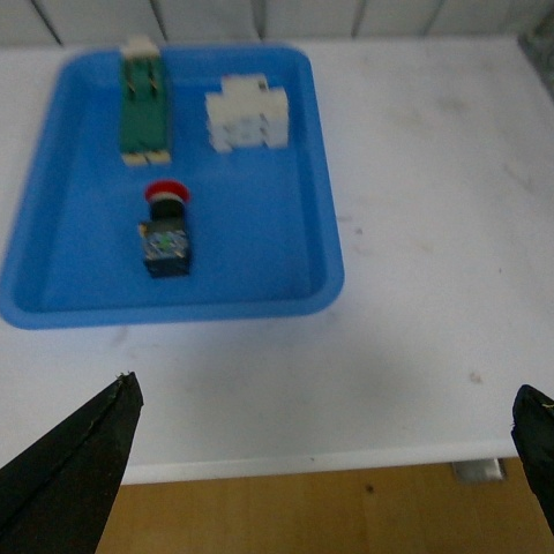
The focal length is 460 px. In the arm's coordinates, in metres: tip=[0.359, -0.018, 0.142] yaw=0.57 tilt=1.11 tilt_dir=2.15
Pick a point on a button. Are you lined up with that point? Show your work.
Button: at (166, 231)
Where the gripper would land, going straight down: (284, 516)
Error right in the picture ≈ -0.092 m
Error up in the picture ≈ 0.187 m
Picture right, in the arm's axes = (cos(yaw), sin(yaw)) = (cos(0.57), sin(0.57)) = (0.842, 0.540)
Picture up, in the arm's axes = (-sin(yaw), cos(yaw)) = (-0.540, 0.842)
Move = error right × picture right + error up × picture up = -0.092 × (0.842, 0.540) + 0.187 × (-0.540, 0.842) = (-0.178, 0.108) m
Target = tip + move = (0.359, -0.018) + (-0.178, 0.108) = (0.181, 0.090) m
Length of the move = √((-0.178)² + 0.108²) = 0.208 m
Lined up (within 0.02 m)? 0.208 ≥ 0.02, so no
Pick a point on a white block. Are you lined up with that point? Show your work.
White block: at (247, 113)
Where the gripper would land, going straight down: (284, 516)
Error right in the picture ≈ -0.037 m
Error up in the picture ≈ 0.317 m
Picture right, in the arm's axes = (cos(yaw), sin(yaw)) = (cos(0.57), sin(0.57)) = (0.842, 0.540)
Picture up, in the arm's axes = (-sin(yaw), cos(yaw)) = (-0.540, 0.842)
Move = error right × picture right + error up × picture up = -0.037 × (0.842, 0.540) + 0.317 × (-0.540, 0.842) = (-0.202, 0.247) m
Target = tip + move = (0.359, -0.018) + (-0.202, 0.247) = (0.157, 0.229) m
Length of the move = √((-0.202)² + 0.247²) = 0.319 m
Lined up (within 0.02 m)? 0.319 ≥ 0.02, so no
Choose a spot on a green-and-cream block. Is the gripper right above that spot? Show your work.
Green-and-cream block: at (143, 105)
Where the gripper would land, going straight down: (284, 516)
Error right in the picture ≈ -0.134 m
Error up in the picture ≈ 0.333 m
Picture right, in the arm's axes = (cos(yaw), sin(yaw)) = (cos(0.57), sin(0.57)) = (0.842, 0.540)
Picture up, in the arm's axes = (-sin(yaw), cos(yaw)) = (-0.540, 0.842)
Move = error right × picture right + error up × picture up = -0.134 × (0.842, 0.540) + 0.333 × (-0.540, 0.842) = (-0.293, 0.208) m
Target = tip + move = (0.359, -0.018) + (-0.293, 0.208) = (0.066, 0.190) m
Length of the move = √((-0.293)² + 0.208²) = 0.359 m
Lined up (within 0.02 m)? 0.359 ≥ 0.02, so no
